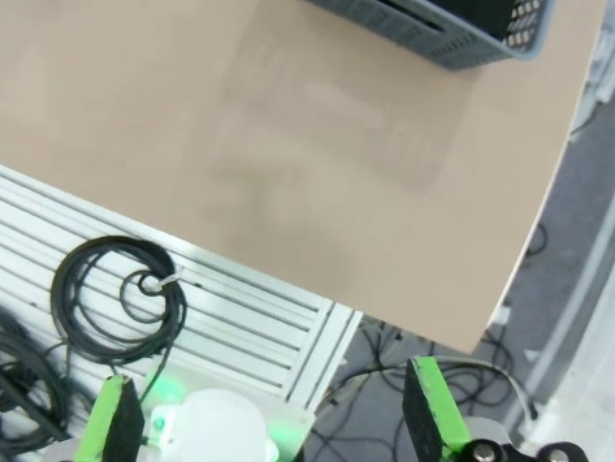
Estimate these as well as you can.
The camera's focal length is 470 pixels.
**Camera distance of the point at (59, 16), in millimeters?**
Around 397 mm

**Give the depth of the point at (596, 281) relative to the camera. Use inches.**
Around 58.9 in

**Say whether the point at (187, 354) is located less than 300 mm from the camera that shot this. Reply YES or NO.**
NO

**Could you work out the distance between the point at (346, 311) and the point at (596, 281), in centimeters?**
Around 132.6 cm

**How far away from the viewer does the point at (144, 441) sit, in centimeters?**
Around 57.1 cm

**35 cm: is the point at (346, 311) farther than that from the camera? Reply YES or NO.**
YES

